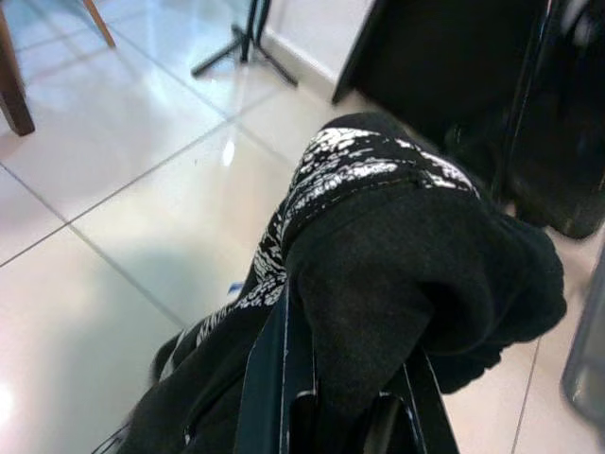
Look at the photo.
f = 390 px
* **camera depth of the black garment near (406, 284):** 63 mm
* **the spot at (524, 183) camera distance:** 829 mm
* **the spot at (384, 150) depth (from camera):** 82 mm
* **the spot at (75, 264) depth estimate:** 826 mm
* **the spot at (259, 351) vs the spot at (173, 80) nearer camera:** The spot at (259, 351)
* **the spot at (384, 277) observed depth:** 63 mm
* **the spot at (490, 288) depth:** 72 mm
